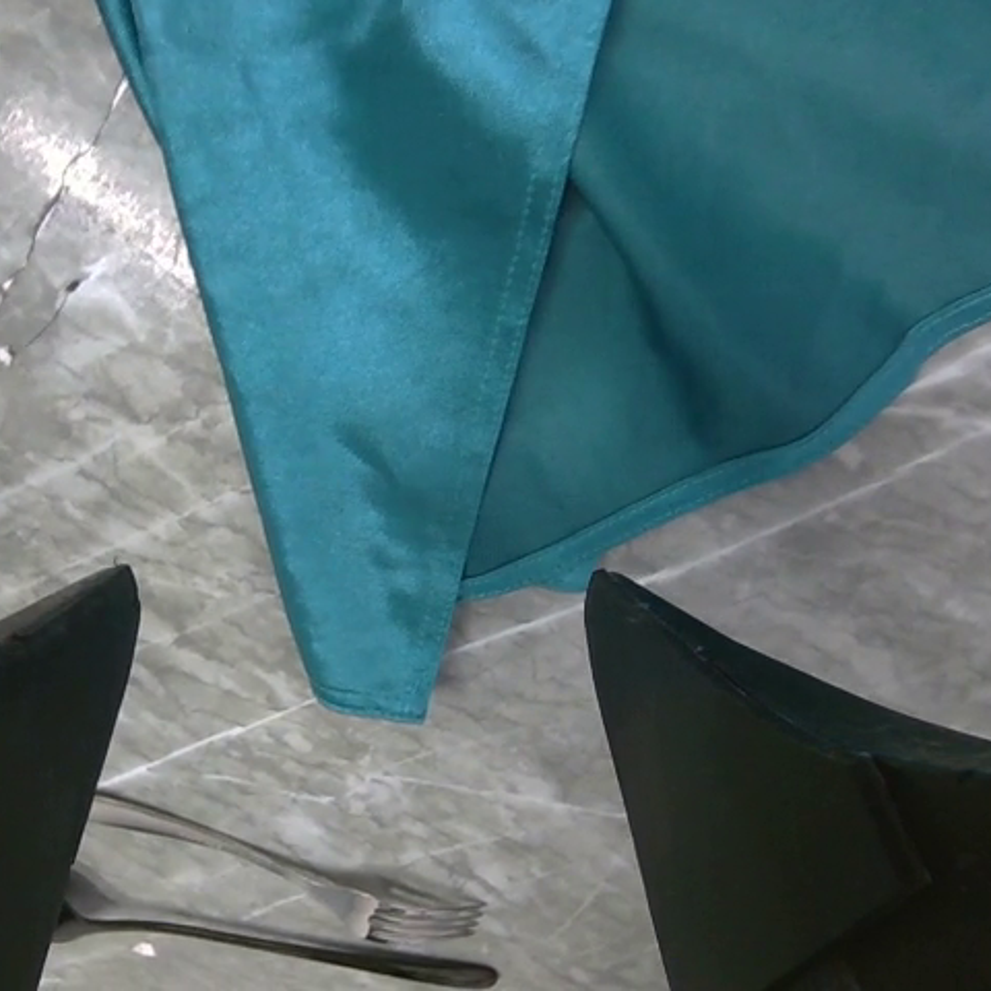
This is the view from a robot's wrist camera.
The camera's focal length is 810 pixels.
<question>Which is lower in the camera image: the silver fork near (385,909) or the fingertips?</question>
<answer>the silver fork near (385,909)</answer>
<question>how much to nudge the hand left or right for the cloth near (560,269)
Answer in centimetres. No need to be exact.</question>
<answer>right 4</answer>
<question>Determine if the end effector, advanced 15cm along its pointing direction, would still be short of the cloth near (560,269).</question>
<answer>no</answer>
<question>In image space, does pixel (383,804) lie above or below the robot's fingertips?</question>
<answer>below</answer>
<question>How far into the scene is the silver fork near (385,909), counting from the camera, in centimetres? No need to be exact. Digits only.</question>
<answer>30</answer>
